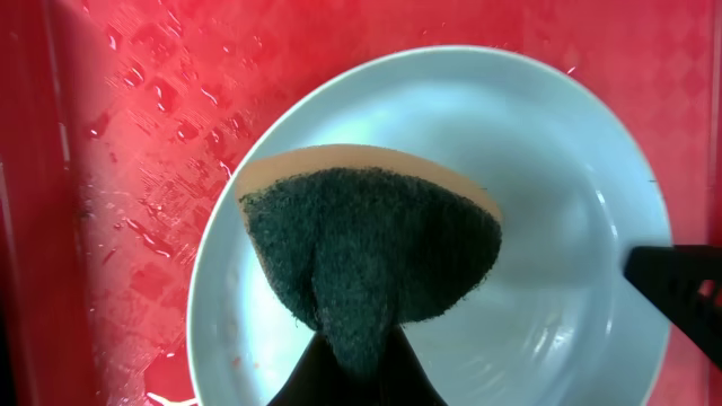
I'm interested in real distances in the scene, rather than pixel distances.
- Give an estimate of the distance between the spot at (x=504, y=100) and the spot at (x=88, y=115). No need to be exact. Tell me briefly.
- 6 in or so.
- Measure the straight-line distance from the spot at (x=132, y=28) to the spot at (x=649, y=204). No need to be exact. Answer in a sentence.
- I get 8 in.
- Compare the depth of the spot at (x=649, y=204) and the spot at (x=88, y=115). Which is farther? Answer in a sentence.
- That would be the spot at (x=649, y=204).
